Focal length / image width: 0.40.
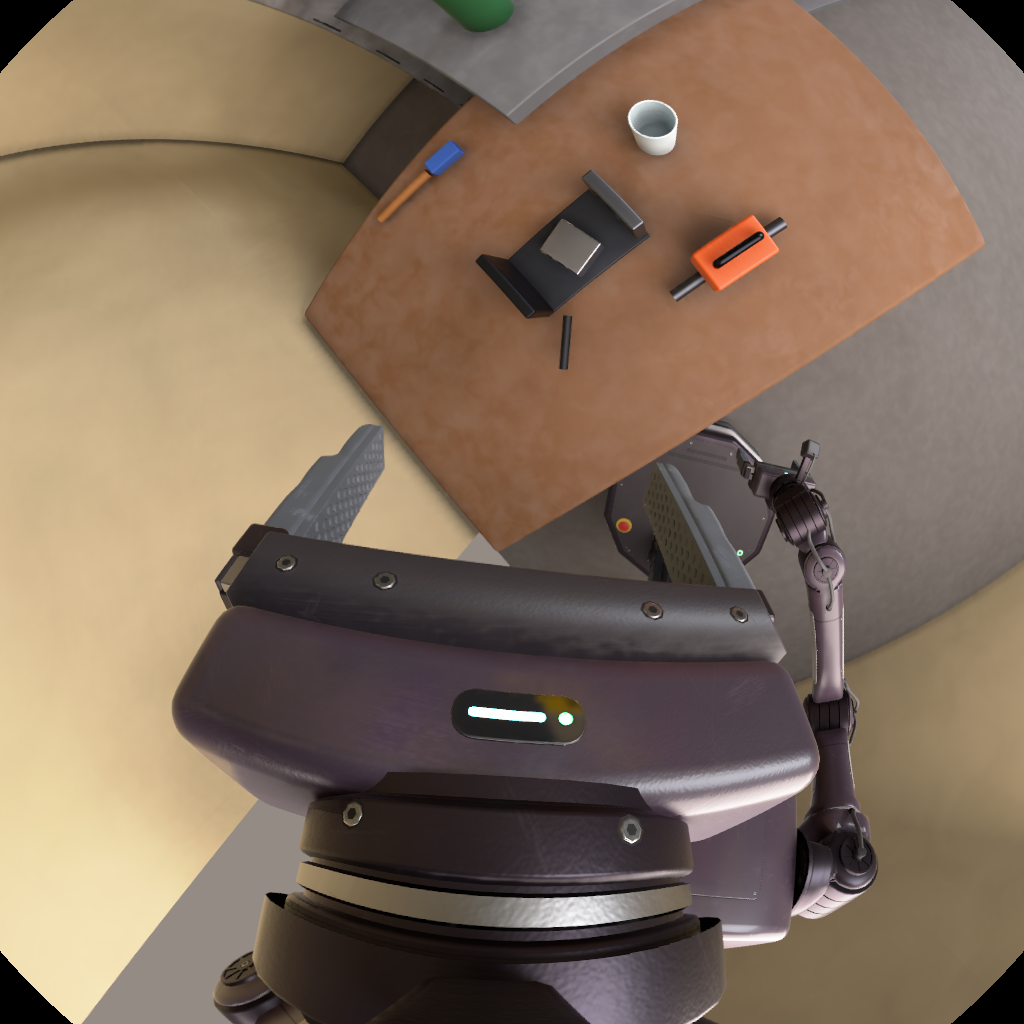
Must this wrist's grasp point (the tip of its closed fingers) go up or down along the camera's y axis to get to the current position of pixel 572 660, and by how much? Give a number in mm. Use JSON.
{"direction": "down", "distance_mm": 44}

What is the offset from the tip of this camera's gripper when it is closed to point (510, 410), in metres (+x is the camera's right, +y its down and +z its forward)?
(-0.005, -0.132, 0.434)

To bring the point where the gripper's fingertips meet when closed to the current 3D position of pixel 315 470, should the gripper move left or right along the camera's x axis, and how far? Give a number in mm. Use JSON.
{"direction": "left", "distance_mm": 66}

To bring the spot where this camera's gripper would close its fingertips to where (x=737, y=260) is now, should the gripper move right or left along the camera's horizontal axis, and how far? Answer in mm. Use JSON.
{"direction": "right", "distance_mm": 234}

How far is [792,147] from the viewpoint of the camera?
0.268 meters

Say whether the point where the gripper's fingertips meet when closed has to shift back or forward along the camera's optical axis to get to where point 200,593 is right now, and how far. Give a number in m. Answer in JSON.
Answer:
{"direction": "forward", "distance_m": 0.195}

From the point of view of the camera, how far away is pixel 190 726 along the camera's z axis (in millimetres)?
41

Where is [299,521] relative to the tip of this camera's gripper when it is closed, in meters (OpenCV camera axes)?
(-0.060, 0.022, -0.063)

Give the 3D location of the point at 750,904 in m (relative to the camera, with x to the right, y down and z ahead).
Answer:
(0.229, 0.377, 0.209)

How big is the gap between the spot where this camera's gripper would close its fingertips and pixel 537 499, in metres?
0.492

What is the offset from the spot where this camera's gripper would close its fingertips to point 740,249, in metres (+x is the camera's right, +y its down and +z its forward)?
(0.224, -0.241, 0.137)

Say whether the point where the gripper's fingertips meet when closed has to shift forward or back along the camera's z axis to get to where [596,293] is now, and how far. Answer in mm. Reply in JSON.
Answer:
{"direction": "forward", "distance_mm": 308}

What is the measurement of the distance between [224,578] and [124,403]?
54.5 centimetres

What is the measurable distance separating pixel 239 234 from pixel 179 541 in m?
0.729

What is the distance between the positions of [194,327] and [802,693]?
2401 mm

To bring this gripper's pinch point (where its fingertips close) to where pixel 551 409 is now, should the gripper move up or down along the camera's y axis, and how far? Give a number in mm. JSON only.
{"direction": "up", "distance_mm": 128}

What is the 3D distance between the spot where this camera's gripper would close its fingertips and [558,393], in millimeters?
426

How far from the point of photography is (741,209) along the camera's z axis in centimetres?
34.5

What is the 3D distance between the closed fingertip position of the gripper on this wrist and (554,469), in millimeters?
460

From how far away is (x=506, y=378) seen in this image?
574 mm
